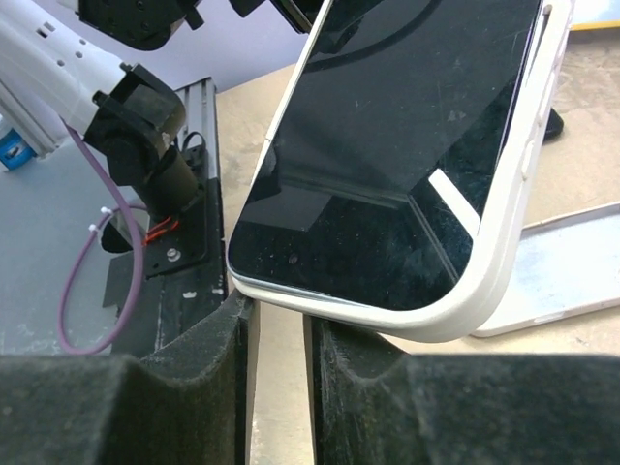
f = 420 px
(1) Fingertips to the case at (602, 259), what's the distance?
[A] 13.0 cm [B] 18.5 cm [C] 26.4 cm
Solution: C
